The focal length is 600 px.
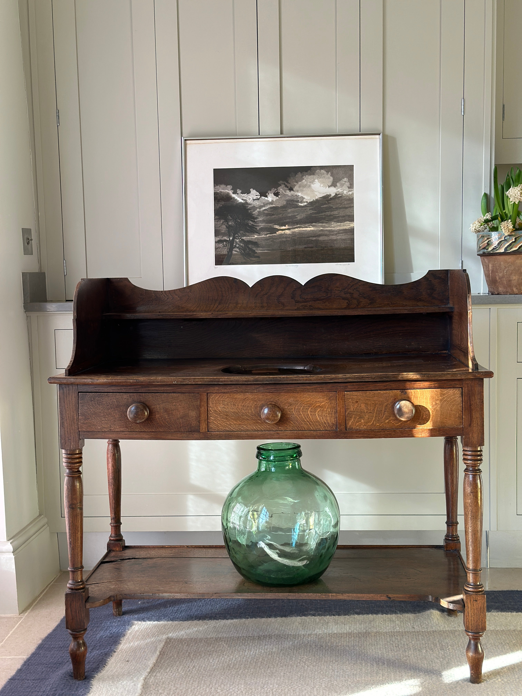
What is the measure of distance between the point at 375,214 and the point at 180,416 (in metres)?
1.28

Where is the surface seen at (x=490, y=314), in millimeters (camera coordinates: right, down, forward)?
(910, -132, 2395)

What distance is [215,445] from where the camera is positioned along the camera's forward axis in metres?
2.52

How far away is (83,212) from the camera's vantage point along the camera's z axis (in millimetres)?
2613

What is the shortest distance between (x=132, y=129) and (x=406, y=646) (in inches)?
88.0

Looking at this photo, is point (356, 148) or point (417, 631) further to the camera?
point (356, 148)

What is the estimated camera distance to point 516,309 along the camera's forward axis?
7.84 ft

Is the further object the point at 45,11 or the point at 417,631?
the point at 45,11

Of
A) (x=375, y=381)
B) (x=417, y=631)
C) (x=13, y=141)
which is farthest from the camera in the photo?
(x=13, y=141)

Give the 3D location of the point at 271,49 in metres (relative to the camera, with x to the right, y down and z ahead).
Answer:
(0.04, -1.24, 2.51)

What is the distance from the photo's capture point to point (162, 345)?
2.26 metres

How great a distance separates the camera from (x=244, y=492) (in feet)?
6.35

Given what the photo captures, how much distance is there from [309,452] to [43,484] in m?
1.13

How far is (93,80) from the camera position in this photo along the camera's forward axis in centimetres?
256

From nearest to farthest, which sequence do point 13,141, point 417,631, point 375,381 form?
1. point 375,381
2. point 417,631
3. point 13,141

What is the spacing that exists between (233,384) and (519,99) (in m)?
1.92

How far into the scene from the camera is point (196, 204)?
8.40ft

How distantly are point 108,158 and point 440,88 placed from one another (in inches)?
56.1

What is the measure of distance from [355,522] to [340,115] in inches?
66.8

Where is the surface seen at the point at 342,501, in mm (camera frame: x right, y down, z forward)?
(341, 637, 2514)

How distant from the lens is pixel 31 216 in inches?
101

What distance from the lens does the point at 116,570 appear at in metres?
2.09
